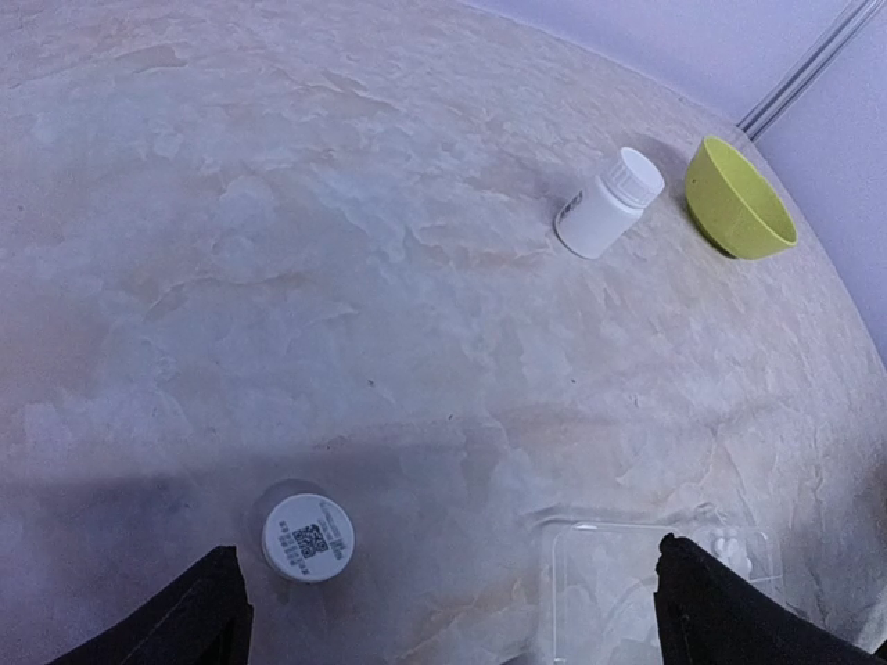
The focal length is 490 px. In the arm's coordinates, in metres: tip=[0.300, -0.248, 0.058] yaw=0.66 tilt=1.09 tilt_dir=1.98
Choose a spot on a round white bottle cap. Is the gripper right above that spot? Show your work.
Round white bottle cap: at (309, 532)
Where the gripper would land: (380, 588)
Error right in the picture ≈ -0.025 m
Error up in the picture ≈ 0.014 m
Picture right, in the arm's axes = (cos(yaw), sin(yaw)) = (cos(0.66), sin(0.66)) = (0.790, 0.613)
Picture up, in the arm's axes = (-sin(yaw), cos(yaw)) = (-0.613, 0.790)
Move = error right * picture right + error up * picture up = -0.025 * (0.790, 0.613) + 0.014 * (-0.613, 0.790) = (-0.028, -0.004) m
Goal = tip + move = (0.300, -0.248) + (-0.028, -0.004) = (0.272, -0.252) m
Distance to move = sqrt((-0.028)^2 + (-0.004)^2) = 0.028 m
Lined up (within 0.02 m)? 0.028 >= 0.02, so no
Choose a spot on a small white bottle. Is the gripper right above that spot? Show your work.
Small white bottle: at (620, 193)
Where the gripper would land: (380, 588)
Error right in the picture ≈ 0.095 m
Error up in the picture ≈ 0.166 m
Picture right, in the arm's axes = (cos(yaw), sin(yaw)) = (cos(0.66), sin(0.66)) = (0.790, 0.613)
Picture up, in the arm's axes = (-sin(yaw), cos(yaw)) = (-0.613, 0.790)
Move = error right * picture right + error up * picture up = 0.095 * (0.790, 0.613) + 0.166 * (-0.613, 0.790) = (-0.027, 0.189) m
Goal = tip + move = (0.300, -0.248) + (-0.027, 0.189) = (0.273, -0.059) m
Distance to move = sqrt((-0.027)^2 + 0.189^2) = 0.191 m
Lined up (within 0.02 m)? 0.191 >= 0.02, so no
